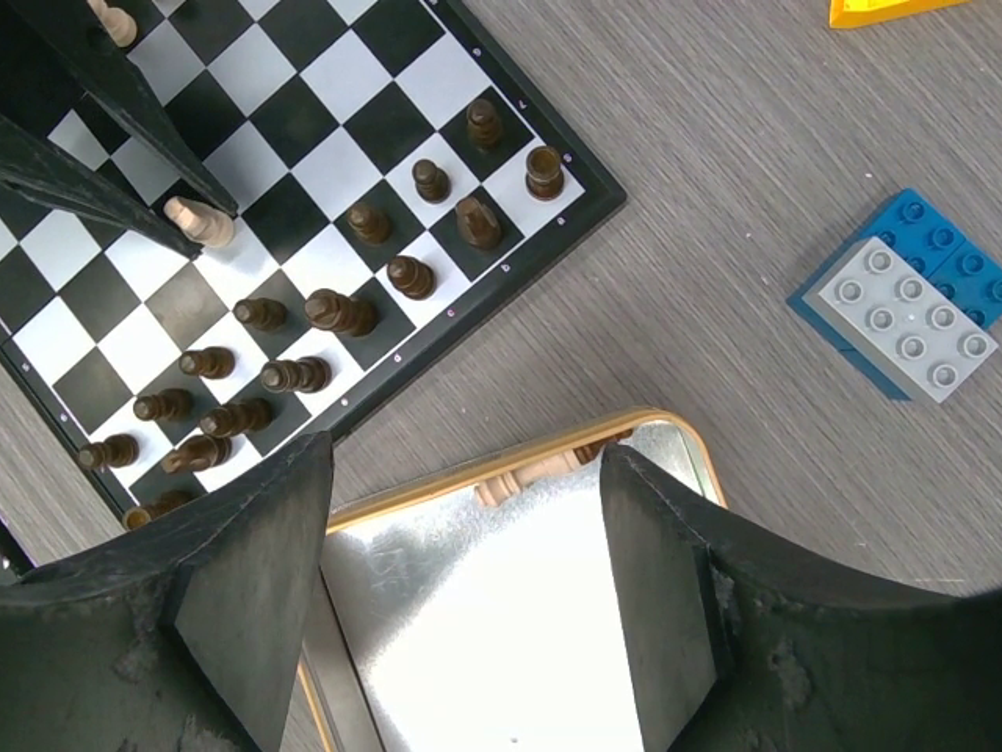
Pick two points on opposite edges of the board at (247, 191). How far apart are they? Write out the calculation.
Actual size ~ 20.9 cm
Edges: (136, 44), (399, 391)
Size in pixels = sqrt((399 - 136)**2 + (391 - 44)**2) = 435 px
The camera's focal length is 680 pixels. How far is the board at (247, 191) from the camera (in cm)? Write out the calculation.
Depth = focal length * actual size / size in pixels = 680 * 20.9 / 435 = 32.7 cm
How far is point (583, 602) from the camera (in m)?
0.314
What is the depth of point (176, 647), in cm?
7.4
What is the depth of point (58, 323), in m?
0.327
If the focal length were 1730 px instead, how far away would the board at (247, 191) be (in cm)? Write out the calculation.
Depth = focal length * actual size / size in pixels = 1730 * 20.9 / 435 = 83.1 cm
